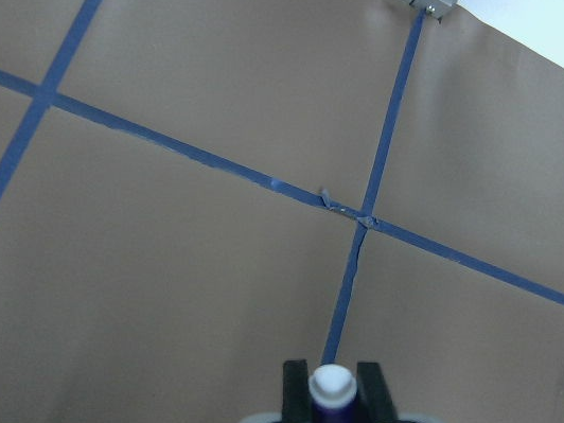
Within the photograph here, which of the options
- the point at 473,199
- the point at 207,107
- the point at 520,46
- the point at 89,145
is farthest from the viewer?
the point at 520,46

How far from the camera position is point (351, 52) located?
1.377 ft

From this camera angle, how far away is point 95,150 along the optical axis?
33.3cm

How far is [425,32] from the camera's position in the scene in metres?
0.452

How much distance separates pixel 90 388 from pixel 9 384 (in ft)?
0.147

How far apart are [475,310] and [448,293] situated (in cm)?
2.9

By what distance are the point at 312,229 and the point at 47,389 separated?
0.202m

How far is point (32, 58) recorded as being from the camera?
1.090 feet

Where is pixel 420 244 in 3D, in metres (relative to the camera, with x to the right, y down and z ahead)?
(0.114, 0.027, 0.401)

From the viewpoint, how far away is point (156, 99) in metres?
0.354

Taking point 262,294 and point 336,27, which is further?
point 336,27

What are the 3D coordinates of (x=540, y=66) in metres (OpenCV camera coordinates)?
(0.261, -0.147, 0.493)

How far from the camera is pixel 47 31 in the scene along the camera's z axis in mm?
340

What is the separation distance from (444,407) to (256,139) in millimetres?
253

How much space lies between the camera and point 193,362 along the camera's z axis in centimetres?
32.3

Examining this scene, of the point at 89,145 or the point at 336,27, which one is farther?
the point at 336,27

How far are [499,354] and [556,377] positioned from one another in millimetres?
63

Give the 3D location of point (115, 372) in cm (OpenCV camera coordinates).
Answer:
(-10.4, 10.0, 30.7)

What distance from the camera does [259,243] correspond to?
35.6 centimetres

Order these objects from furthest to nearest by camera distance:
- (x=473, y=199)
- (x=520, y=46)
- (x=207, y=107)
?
1. (x=520, y=46)
2. (x=473, y=199)
3. (x=207, y=107)

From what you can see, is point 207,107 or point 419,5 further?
point 419,5

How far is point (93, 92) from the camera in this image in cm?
34.1

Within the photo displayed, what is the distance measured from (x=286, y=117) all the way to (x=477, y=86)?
199 millimetres
